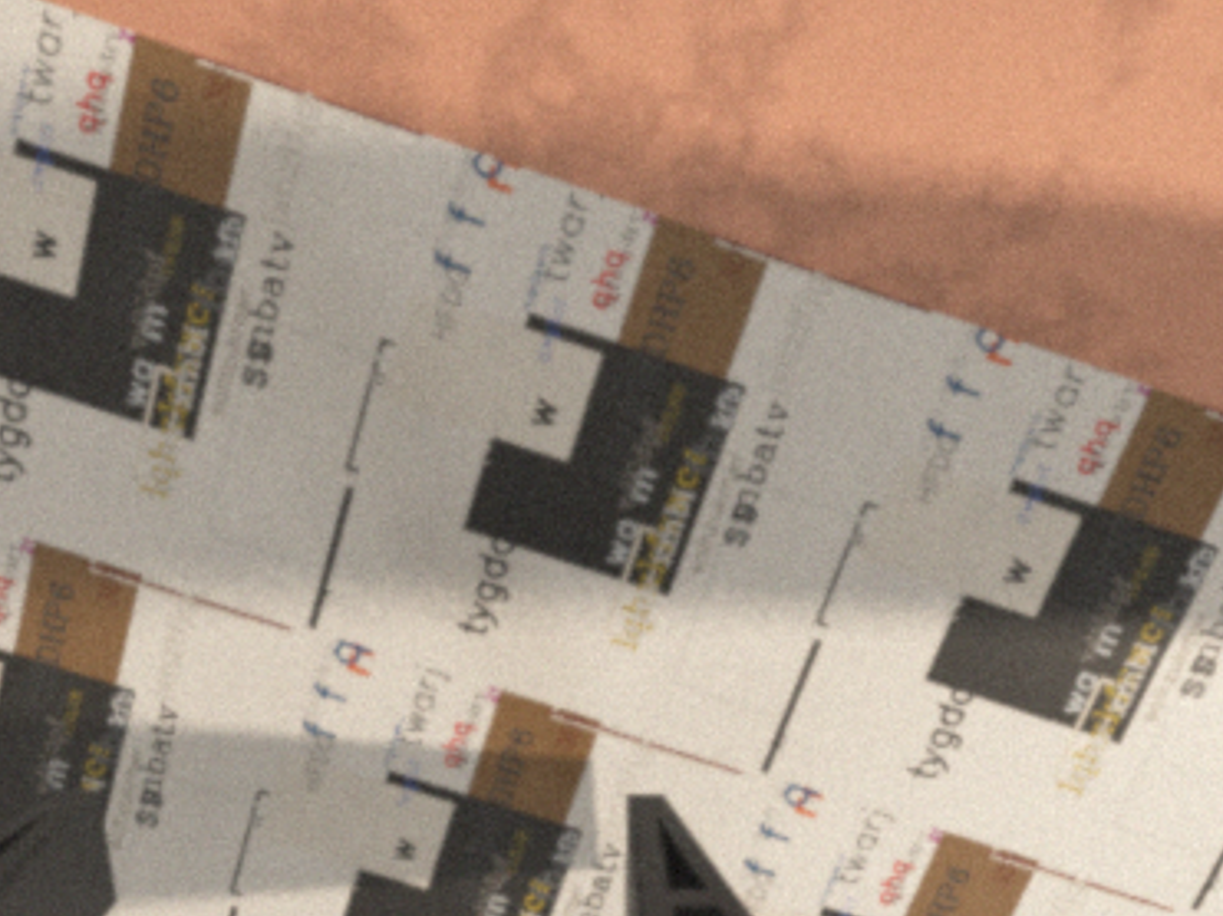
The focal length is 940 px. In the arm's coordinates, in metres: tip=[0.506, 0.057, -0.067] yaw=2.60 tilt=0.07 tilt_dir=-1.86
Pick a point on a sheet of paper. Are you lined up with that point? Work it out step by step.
Sheet of paper: pixel (502, 607)
Going straight down, the gripper lands at: (382, 814)
Gap right in the image: about 0.018 m
Gap up in the image: about 0.032 m
Image right, in the arm's axes = (cos(yaw), sin(yaw)) = (cos(2.60), sin(2.60)) = (-0.857, 0.516)
Image up, in the arm's axes = (-sin(yaw), cos(yaw)) = (-0.516, -0.857)
Move = gap right * image right + gap up * image up = 0.018 * (-0.857, 0.516) + 0.032 * (-0.516, -0.857) = (-0.032, -0.018) m
New position = tip + move = (0.506, 0.057) + (-0.032, -0.018) = (0.474, 0.039) m
Length of the move = sqrt((-0.032)^2 + (-0.018)^2) = 0.037 m
Lined up (within 0.02 m)? 0.037 >= 0.02, so no
